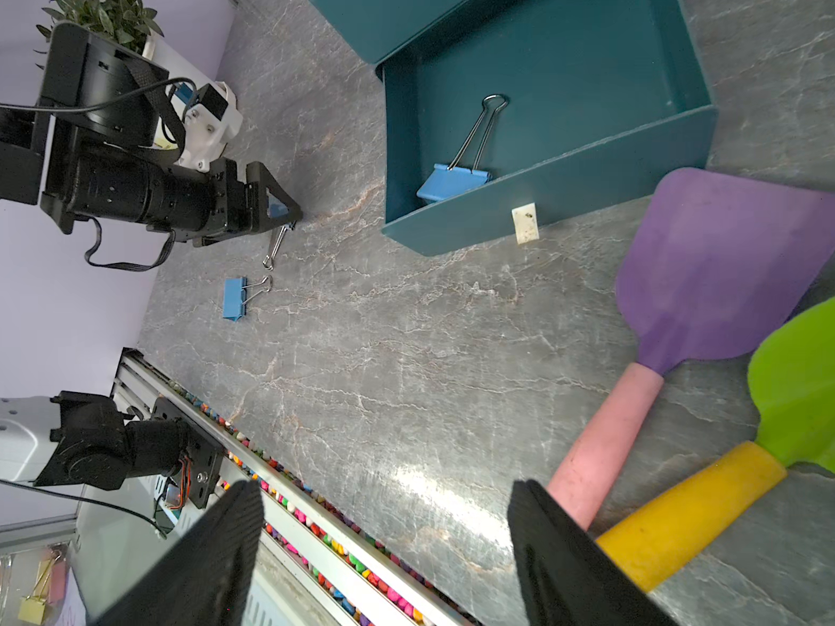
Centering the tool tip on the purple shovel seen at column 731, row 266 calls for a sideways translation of 6.9 in to the right.
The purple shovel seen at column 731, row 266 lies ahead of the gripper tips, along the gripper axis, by 4.2 in.
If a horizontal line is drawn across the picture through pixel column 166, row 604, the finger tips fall above it.
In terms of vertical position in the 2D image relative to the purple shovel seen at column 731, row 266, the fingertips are further down.
